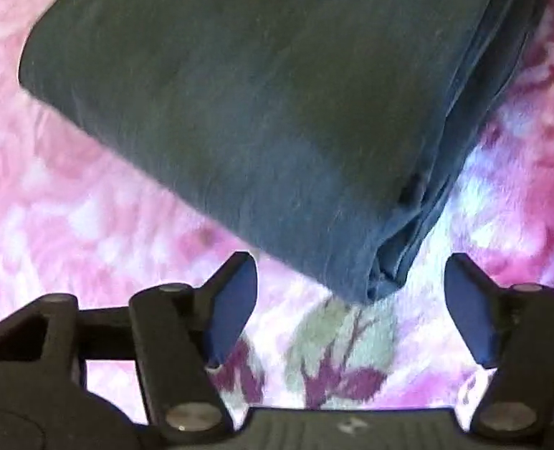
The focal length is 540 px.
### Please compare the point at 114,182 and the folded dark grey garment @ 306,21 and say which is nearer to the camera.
The folded dark grey garment @ 306,21

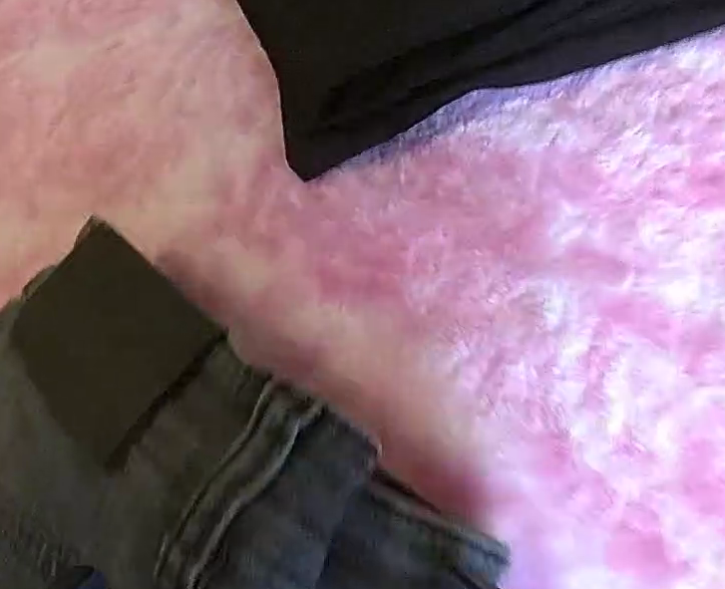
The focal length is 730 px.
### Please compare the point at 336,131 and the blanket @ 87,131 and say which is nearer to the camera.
The point at 336,131

